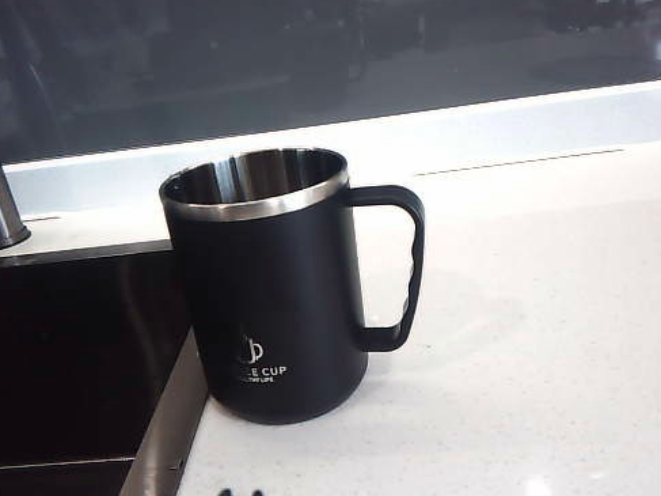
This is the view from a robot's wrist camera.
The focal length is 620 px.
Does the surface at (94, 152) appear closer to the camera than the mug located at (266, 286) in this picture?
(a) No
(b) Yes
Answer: a
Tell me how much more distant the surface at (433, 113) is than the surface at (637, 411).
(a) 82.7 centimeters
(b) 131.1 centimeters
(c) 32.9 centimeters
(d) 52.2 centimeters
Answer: c
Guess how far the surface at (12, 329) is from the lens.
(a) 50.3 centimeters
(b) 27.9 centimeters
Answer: a
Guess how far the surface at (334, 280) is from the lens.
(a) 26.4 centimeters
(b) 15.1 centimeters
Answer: a
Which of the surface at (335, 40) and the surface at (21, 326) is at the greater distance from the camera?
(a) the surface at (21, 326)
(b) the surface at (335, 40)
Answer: b
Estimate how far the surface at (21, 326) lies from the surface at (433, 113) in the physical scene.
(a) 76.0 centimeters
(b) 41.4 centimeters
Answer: b
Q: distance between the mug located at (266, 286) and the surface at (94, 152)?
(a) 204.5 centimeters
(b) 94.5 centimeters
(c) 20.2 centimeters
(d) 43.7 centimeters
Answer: d
